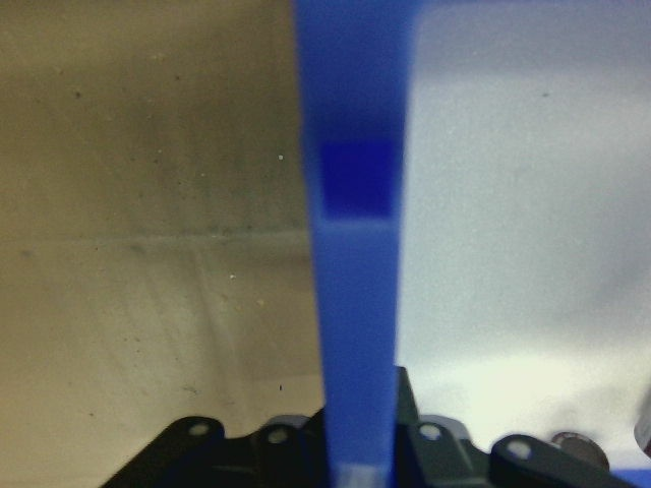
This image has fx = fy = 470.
Which object, the surface at (504, 215) or the surface at (494, 464), has more distance to the camera?
Answer: surface at (504, 215)
Estimate how far from the lens the surface at (454, 460) is. Use millimetres. Just the number.
Answer: 102
How distant is the surface at (544, 164) from the surface at (504, 215), in millimetres? Just the number.
Answer: 25
What is the true 3D distance from the surface at (454, 460) to the surface at (499, 216), in millimetres? Just the number.
Answer: 115
Depth estimate for the surface at (544, 164), please. Use millimetres. Just the number.
Answer: 182
How far away from the viewer does the surface at (505, 206) sit, in millimetres? Just the number.
Answer: 190
The surface at (279, 435) or the surface at (499, 216): which one is nearer the camera?
Answer: surface at (279, 435)
how far between the surface at (505, 206) and the surface at (279, 435)
Use millimetres. Just the number.
Answer: 129
